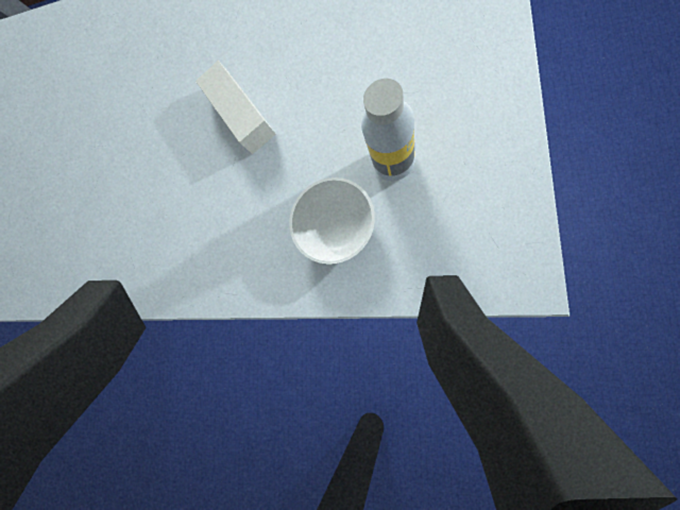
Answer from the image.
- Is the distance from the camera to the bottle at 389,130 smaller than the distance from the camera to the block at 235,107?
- yes
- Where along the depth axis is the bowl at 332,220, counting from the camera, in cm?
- Looks like 34.7cm.
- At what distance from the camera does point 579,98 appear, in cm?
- I'd say 108.5cm.
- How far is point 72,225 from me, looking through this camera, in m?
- About 0.443m from the camera.
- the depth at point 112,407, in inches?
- Its depth is about 53.8in.
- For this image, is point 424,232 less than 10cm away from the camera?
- no
